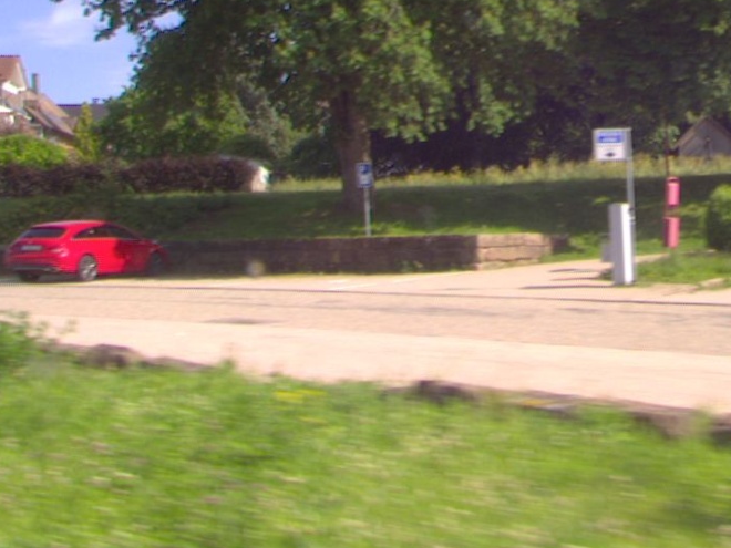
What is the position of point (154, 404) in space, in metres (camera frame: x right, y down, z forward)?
(-1.22, 0.74, 6.98)

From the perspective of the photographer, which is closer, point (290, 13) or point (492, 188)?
point (290, 13)

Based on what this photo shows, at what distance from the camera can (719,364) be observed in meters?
10.6

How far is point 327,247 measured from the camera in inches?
1166

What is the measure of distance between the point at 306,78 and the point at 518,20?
5.61m

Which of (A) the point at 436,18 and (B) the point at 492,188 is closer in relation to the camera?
(A) the point at 436,18

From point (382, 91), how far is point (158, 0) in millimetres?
8544

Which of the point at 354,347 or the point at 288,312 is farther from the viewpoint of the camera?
the point at 288,312

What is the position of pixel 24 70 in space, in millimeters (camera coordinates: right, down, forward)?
(-24266, -14482, 85644)

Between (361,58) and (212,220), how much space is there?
9.62 metres

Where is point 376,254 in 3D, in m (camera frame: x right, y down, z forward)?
(0.35, -0.52, 28.72)

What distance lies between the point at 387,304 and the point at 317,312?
1.68 meters

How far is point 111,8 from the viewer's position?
102 feet

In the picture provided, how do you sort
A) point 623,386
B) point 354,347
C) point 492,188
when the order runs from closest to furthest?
1. point 623,386
2. point 354,347
3. point 492,188

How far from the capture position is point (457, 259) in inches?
1079

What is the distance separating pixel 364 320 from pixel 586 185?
21302mm

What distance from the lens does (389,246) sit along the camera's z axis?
93.7ft

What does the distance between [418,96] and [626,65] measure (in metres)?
6.12

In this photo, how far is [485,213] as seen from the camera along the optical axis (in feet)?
107

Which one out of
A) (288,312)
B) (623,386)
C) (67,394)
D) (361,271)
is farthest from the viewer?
(361,271)

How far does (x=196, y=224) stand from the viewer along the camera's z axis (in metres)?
34.5

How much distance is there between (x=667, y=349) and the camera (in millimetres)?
12367

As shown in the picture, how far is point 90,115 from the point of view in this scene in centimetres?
8115
